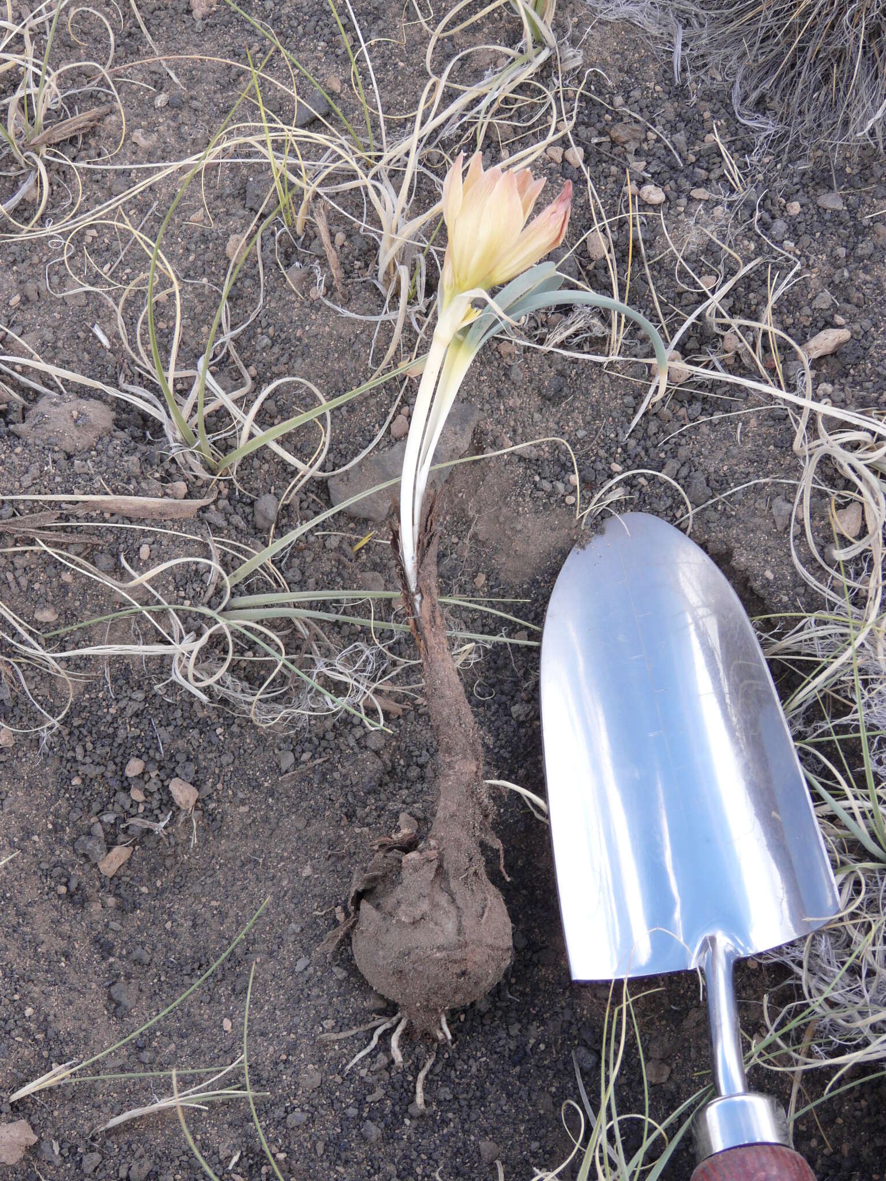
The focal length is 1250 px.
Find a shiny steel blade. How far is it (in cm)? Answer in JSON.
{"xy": [669, 764], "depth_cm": 44.8}
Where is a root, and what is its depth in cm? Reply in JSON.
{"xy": [439, 876], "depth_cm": 41.9}
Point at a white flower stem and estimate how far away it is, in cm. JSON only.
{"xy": [415, 454], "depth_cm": 41.1}
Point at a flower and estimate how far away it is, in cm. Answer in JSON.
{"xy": [496, 226], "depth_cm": 36.8}
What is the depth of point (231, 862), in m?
0.449
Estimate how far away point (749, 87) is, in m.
0.511
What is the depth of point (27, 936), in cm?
42.9
